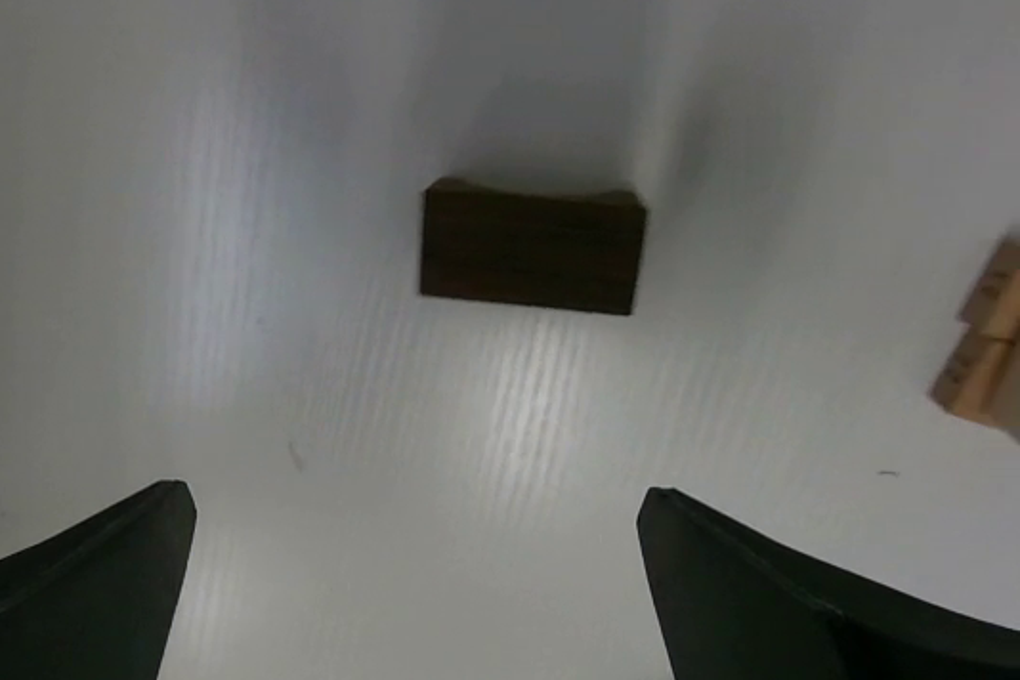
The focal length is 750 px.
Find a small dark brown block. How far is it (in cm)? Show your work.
Position in the image: (495, 247)
Edges: (423, 239), (641, 254)
Size in the image = √((641 - 423)² + (254 - 239)²) = 219 px
Physical size ≈ 5.7 cm
Distance = focal length × physical size / size in the image = 750 × 5.7 / 219 = 19.5 cm
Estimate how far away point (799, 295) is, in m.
0.221
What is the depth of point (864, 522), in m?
0.245
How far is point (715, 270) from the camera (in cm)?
22.2
